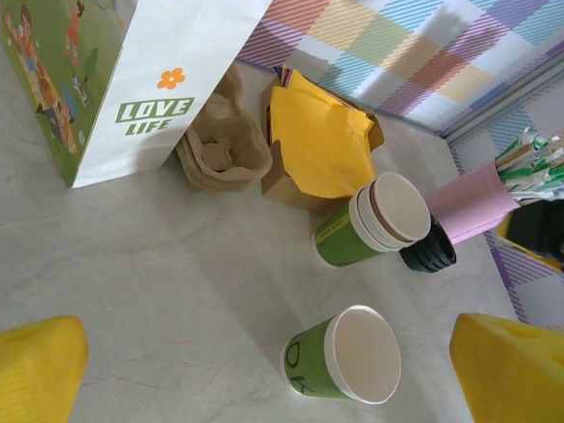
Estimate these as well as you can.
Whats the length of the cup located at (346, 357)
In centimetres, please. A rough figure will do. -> Somewhere around 12 cm.
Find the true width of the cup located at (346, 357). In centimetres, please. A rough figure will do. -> Something like 8 cm.
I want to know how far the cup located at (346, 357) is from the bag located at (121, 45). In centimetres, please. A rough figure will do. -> Around 35 cm, point to point.
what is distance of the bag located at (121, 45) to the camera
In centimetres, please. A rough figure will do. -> The depth is 25 cm.
